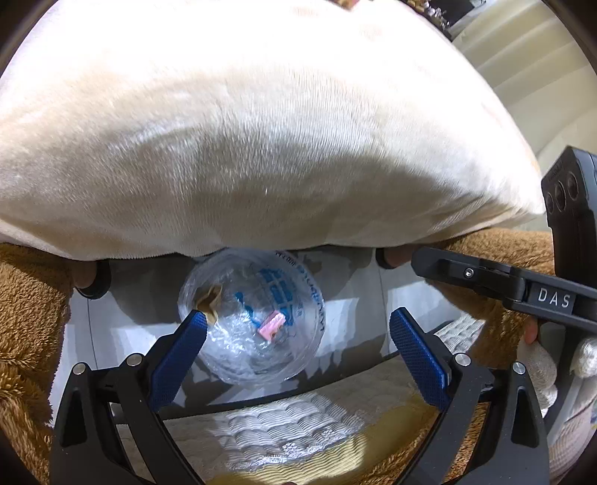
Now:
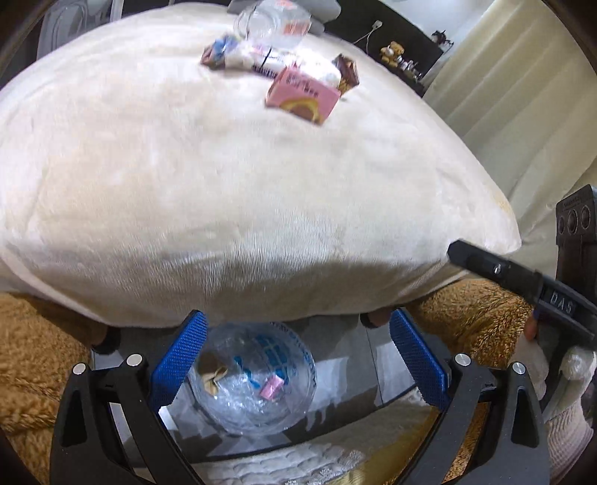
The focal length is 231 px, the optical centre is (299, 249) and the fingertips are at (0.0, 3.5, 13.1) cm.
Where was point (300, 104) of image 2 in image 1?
out of view
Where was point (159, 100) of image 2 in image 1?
out of view
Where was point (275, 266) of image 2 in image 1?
[283, 149]
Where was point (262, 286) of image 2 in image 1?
[263, 186]
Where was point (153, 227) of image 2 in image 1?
[98, 95]
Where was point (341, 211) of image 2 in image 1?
[382, 94]
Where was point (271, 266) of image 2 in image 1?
[277, 149]
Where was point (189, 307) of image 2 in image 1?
[161, 225]
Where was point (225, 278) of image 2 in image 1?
[203, 168]
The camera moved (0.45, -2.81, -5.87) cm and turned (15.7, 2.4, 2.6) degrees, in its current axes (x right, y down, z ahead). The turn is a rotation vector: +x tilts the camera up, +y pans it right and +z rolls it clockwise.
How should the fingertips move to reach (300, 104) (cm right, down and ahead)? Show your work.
Same point in image 1: out of view, so can't triangulate
Depth by eye ≈ 18.6 cm
Right of the camera ≈ 0.0 cm
Down from the camera ≈ -13.6 cm
Offset = (right, down, depth) − fingertips = (0.0, -13.6, 18.6) − (0.0, 3.5, 13.1) = (0.0, -17.1, 5.5) cm
If I closed now, would that point be between the fingertips? no
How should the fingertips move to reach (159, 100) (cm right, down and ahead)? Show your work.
Same point in image 1: out of view, so can't triangulate
Depth by eye ≈ 13.1 cm
Right of the camera ≈ -11.3 cm
Down from the camera ≈ -12.0 cm
Offset = (right, down, depth) − fingertips = (-11.3, -12.0, 13.1) − (0.0, 3.5, 13.1) = (-11.3, -15.5, 0.0) cm
If I closed now, would that point be between the fingertips? no
